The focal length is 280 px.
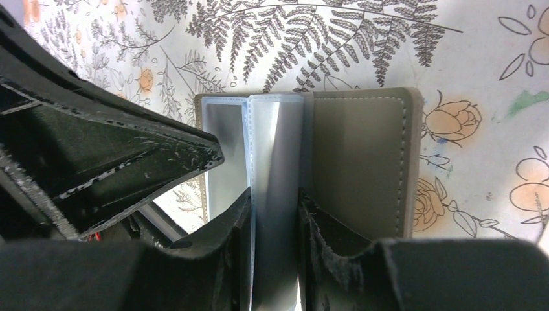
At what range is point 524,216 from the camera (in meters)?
0.104

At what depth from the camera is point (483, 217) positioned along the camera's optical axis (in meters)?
0.112

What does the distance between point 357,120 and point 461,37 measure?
5.2 centimetres

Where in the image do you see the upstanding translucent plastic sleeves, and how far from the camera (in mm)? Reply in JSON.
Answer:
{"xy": [274, 138], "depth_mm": 106}

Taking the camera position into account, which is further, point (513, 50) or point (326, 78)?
point (326, 78)

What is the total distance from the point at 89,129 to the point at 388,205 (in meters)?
0.130

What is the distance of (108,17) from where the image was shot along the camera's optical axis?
24.8 centimetres

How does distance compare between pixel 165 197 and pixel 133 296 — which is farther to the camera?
pixel 165 197

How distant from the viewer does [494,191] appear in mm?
108

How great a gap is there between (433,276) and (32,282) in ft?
0.147

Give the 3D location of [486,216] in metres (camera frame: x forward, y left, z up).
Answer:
(0.111, -0.084, -0.023)

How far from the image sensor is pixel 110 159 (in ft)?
0.439

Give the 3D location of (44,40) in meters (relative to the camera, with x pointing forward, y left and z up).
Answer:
(0.340, 0.286, 0.145)

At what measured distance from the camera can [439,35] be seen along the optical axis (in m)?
0.111

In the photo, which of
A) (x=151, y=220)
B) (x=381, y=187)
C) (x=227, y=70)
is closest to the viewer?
(x=381, y=187)

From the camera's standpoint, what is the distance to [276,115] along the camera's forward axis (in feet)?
0.344

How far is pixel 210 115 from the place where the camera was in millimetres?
180

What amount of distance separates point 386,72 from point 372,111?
3.5 cm
